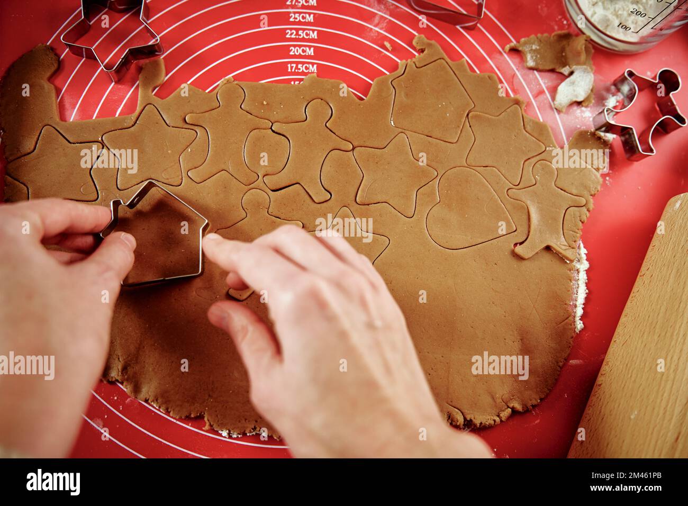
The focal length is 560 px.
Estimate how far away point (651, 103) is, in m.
0.44
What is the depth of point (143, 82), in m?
0.41
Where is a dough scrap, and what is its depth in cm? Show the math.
Position in the image: (563, 63)
Edges: (531, 35), (594, 96)
Size in pixels = sqrt((594 - 531)**2 + (96 - 35)**2) = 88 px
True size ~ 6.8 cm
Distance from the camera = focal length * true size / size in pixels = 560 * 6.8 / 88 = 43.3 cm
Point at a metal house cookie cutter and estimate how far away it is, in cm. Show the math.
Position in the image: (136, 202)
Edges: (118, 198), (202, 271)
Size in pixels = sqrt((202 - 118)**2 + (271 - 198)**2) = 111 px
True size ~ 7.6 cm
Distance from the camera = focal length * true size / size in pixels = 560 * 7.6 / 111 = 38.3 cm
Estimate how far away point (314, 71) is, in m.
0.42
